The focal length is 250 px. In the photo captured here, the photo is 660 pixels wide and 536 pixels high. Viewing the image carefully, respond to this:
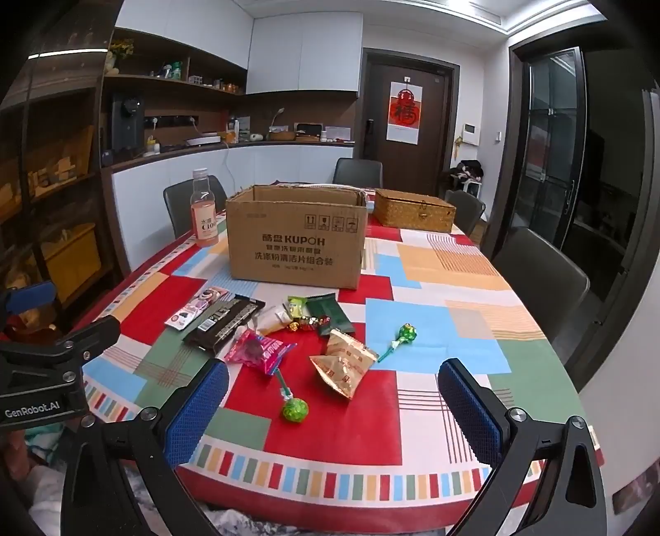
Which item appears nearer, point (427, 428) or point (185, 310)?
point (427, 428)

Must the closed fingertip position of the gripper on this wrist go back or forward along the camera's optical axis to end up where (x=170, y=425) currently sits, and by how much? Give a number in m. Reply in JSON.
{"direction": "back", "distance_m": 0.070}

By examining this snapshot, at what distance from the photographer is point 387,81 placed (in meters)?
1.948

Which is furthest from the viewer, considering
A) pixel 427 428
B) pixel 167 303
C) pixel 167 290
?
pixel 167 290

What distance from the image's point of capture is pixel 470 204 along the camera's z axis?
907mm

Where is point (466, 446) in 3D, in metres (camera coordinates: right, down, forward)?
(0.141, 0.173, 0.203)

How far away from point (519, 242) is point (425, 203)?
0.333 m

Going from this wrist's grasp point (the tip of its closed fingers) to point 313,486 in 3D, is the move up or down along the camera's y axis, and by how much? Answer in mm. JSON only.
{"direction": "down", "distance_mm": 143}

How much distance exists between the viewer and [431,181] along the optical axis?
2462mm

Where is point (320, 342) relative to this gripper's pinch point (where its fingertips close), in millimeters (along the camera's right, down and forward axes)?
(-20, 41, 208)

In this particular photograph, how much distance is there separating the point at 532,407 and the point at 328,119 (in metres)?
2.555

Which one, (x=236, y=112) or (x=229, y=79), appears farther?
(x=236, y=112)

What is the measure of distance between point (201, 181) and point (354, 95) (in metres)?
2.117

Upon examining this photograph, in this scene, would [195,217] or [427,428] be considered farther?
[195,217]

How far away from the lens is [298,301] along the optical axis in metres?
0.390

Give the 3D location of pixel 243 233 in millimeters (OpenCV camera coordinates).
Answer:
(-150, -84, 399)

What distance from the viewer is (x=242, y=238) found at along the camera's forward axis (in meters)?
0.404

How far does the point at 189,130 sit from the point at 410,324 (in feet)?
7.165

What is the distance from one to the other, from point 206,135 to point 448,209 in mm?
1842

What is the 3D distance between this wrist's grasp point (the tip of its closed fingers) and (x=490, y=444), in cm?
8.8

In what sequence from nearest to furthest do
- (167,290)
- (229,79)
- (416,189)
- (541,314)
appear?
(167,290) → (541,314) → (229,79) → (416,189)

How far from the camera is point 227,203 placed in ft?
1.222

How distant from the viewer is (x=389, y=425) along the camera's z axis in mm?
233

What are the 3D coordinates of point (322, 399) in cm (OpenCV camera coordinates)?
(-1.2, 12.6, 26.0)

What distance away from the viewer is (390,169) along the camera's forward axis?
2.463 metres

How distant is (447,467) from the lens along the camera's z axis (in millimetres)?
185

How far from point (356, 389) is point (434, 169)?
272.1 centimetres
